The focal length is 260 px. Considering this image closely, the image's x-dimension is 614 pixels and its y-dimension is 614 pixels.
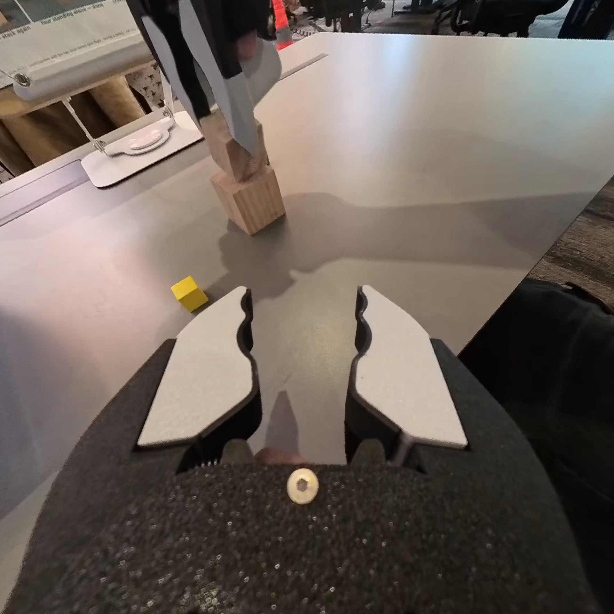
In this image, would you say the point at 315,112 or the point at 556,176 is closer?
the point at 556,176

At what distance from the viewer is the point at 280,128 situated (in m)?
0.415

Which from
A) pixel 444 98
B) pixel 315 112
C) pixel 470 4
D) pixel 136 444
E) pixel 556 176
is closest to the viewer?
pixel 136 444

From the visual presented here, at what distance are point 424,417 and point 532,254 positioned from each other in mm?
221

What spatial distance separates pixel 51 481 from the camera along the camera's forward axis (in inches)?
6.93

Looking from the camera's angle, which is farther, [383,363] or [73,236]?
[73,236]

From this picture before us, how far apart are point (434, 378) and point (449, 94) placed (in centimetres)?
48.2

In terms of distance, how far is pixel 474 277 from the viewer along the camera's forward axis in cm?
20.6

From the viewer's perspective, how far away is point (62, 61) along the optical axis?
29.0 centimetres

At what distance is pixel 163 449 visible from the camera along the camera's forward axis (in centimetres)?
5.9

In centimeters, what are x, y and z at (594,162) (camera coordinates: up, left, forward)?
(14.1, -28.1, 25.1)

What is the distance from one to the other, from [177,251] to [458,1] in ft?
7.852

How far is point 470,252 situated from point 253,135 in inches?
8.02

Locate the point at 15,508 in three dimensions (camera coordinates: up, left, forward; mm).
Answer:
(-133, 192, 170)

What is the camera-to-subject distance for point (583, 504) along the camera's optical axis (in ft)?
0.678

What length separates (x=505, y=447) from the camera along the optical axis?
59mm

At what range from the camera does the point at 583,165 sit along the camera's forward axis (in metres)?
0.252

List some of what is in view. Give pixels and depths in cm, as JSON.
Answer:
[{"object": "grey table", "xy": [415, 139], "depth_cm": 32.9}, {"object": "medium cube", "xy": [232, 149], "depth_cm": 21.9}, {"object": "biggest wooden cube", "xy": [254, 199], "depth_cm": 25.7}, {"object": "dark-clothed leg", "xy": [548, 365], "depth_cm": 26.6}, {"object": "small yellow cube", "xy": [188, 294], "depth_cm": 22.3}]
